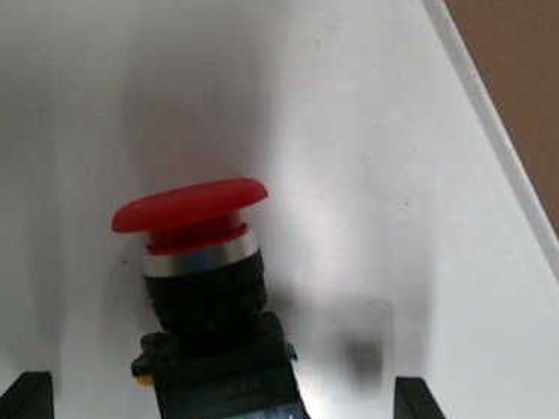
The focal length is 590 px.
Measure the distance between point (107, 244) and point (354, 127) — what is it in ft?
0.25

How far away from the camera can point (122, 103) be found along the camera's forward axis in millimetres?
160

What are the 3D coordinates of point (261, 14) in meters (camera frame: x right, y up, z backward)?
(-0.005, 0.055, -0.162)

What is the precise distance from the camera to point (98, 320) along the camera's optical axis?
162 mm

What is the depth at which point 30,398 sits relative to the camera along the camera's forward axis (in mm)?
137

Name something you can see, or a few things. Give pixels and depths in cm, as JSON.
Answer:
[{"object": "red button", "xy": [207, 329], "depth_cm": 13.7}]

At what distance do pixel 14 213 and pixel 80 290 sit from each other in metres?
0.03

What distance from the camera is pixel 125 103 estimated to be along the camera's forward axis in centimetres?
16.0

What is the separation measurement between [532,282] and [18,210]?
148 mm

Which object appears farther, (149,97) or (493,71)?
(493,71)

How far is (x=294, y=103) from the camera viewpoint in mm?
164

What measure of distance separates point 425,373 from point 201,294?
0.08 metres

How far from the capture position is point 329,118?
165 millimetres

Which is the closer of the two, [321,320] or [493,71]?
[321,320]

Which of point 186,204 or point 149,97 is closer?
point 186,204

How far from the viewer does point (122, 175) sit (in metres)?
0.16

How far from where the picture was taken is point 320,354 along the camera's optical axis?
16.9cm

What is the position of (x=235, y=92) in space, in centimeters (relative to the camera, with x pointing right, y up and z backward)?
(-1.2, 3.3, -16.3)
